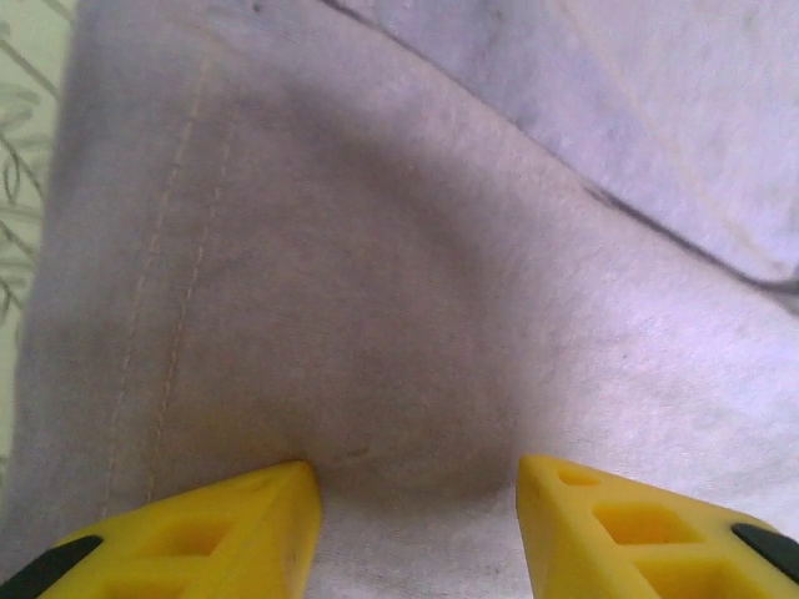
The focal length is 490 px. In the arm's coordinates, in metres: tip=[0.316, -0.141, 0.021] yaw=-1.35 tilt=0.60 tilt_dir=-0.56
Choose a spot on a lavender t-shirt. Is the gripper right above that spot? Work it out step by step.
Lavender t-shirt: pixel (412, 287)
Spot straight below the gripper: (395, 463)
Error right in the picture ~ 0.004 m
Error up in the picture ~ 0.036 m
Picture right, in the arm's axes = (cos(yaw), sin(yaw)) = (cos(-1.35), sin(-1.35)) = (0.219, -0.976)
Picture up, in the arm's axes = (-sin(yaw), cos(yaw)) = (0.976, 0.219)
Move = error right * picture right + error up * picture up = 0.004 * (0.219, -0.976) + 0.036 * (0.976, 0.219) = (0.036, 0.004) m
Target = tip + move = (0.316, -0.141) + (0.036, 0.004) = (0.352, -0.137) m
Distance to move = sqrt(0.036**2 + 0.004**2) = 0.036 m
Lined up (within 0.02 m)? 0.036 >= 0.02, so no
